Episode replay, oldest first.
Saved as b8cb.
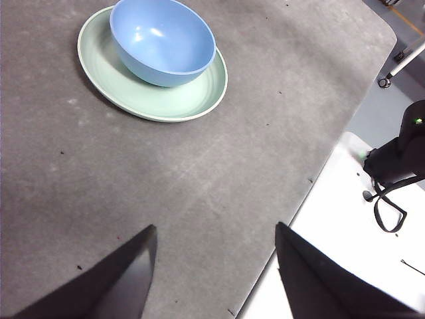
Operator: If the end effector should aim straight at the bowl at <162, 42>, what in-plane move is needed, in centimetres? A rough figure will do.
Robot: left by 8 centimeters; up by 8 centimeters
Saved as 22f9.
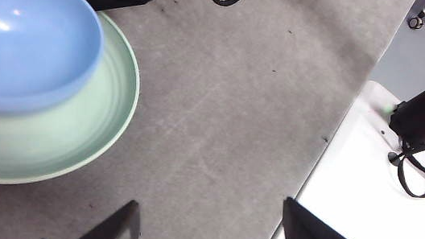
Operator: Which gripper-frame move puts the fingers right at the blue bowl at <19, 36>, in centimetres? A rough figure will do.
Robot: left by 16 centimeters; up by 3 centimeters; forward by 21 centimeters
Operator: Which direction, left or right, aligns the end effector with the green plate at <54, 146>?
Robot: left
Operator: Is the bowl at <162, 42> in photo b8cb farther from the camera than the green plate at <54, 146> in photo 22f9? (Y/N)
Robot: Y
